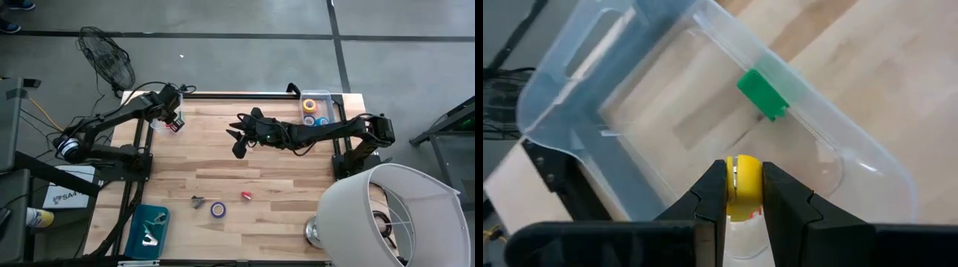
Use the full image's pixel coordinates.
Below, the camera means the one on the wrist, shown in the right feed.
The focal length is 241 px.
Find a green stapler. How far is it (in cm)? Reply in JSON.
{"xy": [763, 94], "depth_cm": 16.5}
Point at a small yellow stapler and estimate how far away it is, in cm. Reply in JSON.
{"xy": [742, 185], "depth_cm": 9.2}
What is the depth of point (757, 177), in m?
0.096
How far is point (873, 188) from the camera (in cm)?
16.8
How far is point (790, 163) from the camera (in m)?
0.184
